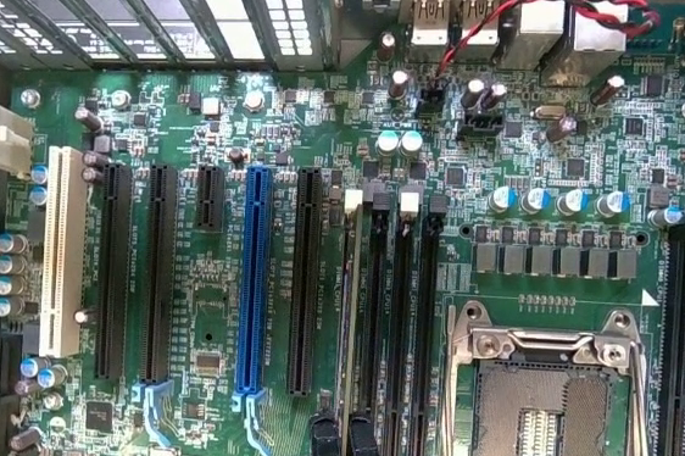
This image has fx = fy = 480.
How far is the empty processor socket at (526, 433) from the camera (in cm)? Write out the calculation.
Actual span ≈ 4.7 cm
Edge pixels: (477, 430), (601, 439)
Span in the image = √((601 − 477)² + (439 − 430)²) = 124 px
Distance = focal length × actual span / span in the image = 480 × 4.7 / 124 = 18.2 cm
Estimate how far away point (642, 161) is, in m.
0.183
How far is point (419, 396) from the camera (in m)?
0.189
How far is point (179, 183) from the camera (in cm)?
20.3
